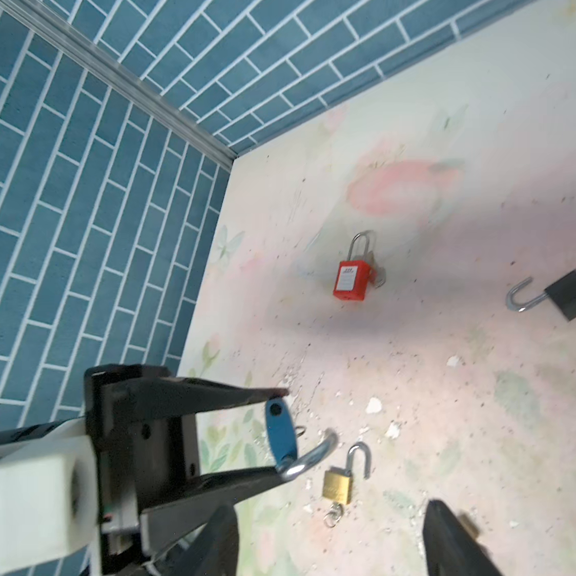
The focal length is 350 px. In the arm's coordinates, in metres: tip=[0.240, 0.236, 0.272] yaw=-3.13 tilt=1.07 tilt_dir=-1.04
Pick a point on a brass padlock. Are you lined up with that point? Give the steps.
Brass padlock: pixel (335, 490)
Spot straight below the gripper: (546, 491)
Gap right in the image ≈ -0.204 m
Gap up in the image ≈ -0.002 m
Image right, in the arm's axes = (cos(yaw), sin(yaw)) = (cos(-3.13), sin(-3.13)) = (-1.000, -0.012)
Image up, in the arm's axes = (-sin(yaw), cos(yaw)) = (0.012, -1.000)
Move = gap right × image right + gap up × image up = -0.204 × (-1.000, -0.012) + (-0.002) × (0.012, -1.000) = (0.204, 0.004) m
Goal = tip + move = (0.240, 0.236) + (0.204, 0.004) = (0.444, 0.240) m
Distance to move = √(0.204² + 0.004²) = 0.204 m
Lined up (within 0.02 m)? 0.204 ≥ 0.02, so no
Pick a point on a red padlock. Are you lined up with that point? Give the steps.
Red padlock: pixel (356, 272)
Spot straight below the gripper: (546, 491)
Gap right in the image ≈ -0.153 m
Gap up in the image ≈ 0.235 m
Image right, in the arm's axes = (cos(yaw), sin(yaw)) = (cos(-3.13), sin(-3.13)) = (-1.000, -0.012)
Image up, in the arm's axes = (-sin(yaw), cos(yaw)) = (0.012, -1.000)
Move = gap right × image right + gap up × image up = -0.153 × (-1.000, -0.012) + 0.235 × (0.012, -1.000) = (0.156, -0.233) m
Goal = tip + move = (0.240, 0.236) + (0.156, -0.233) = (0.396, 0.003) m
Distance to move = √(0.156² + (-0.233)²) = 0.280 m
Lined up (within 0.02 m)? 0.280 ≥ 0.02, so no
